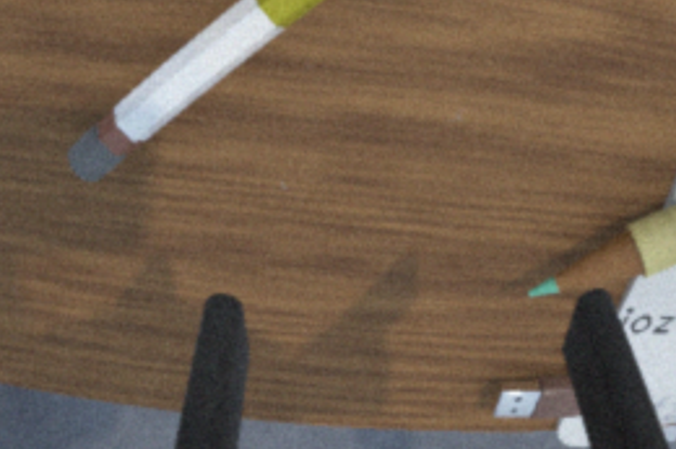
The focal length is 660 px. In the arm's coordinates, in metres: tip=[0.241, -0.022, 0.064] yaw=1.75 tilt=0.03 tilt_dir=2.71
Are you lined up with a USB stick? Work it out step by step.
USB stick: pixel (536, 398)
Where the gripper would land: (390, 166)
Gap right in the image ≈ 0.045 m
Gap up in the image ≈ -0.074 m
Image right, in the arm's axes = (cos(yaw), sin(yaw)) = (cos(1.75), sin(1.75)) = (-0.178, 0.984)
Image up, in the arm's axes = (-sin(yaw), cos(yaw)) = (-0.984, -0.178)
Move = gap right * image right + gap up * image up = 0.045 * (-0.178, 0.984) + (-0.074) * (-0.984, -0.178) = (0.065, 0.057) m
Goal = tip + move = (0.241, -0.022) + (0.065, 0.057) = (0.306, 0.035) m
Distance to move = sqrt(0.065^2 + 0.057^2) = 0.086 m
Lined up (within 0.02 m)? 0.086 >= 0.02, so no
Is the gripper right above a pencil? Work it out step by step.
Pencil: pixel (279, 6)
Where the gripper would land: (390, 166)
Gap right in the image ≈ -0.022 m
Gap up in the image ≈ 0.041 m
Image right, in the arm's axes = (cos(yaw), sin(yaw)) = (cos(1.75), sin(1.75)) = (-0.178, 0.984)
Image up, in the arm's axes = (-sin(yaw), cos(yaw)) = (-0.984, -0.178)
Move = gap right * image right + gap up * image up = -0.022 * (-0.178, 0.984) + 0.041 * (-0.984, -0.178) = (-0.036, -0.029) m
Goal = tip + move = (0.241, -0.022) + (-0.036, -0.029) = (0.205, -0.051) m
Distance to move = sqrt((-0.036)^2 + (-0.029)^2) = 0.046 m
Lined up (within 0.02 m)? 0.046 >= 0.02, so no
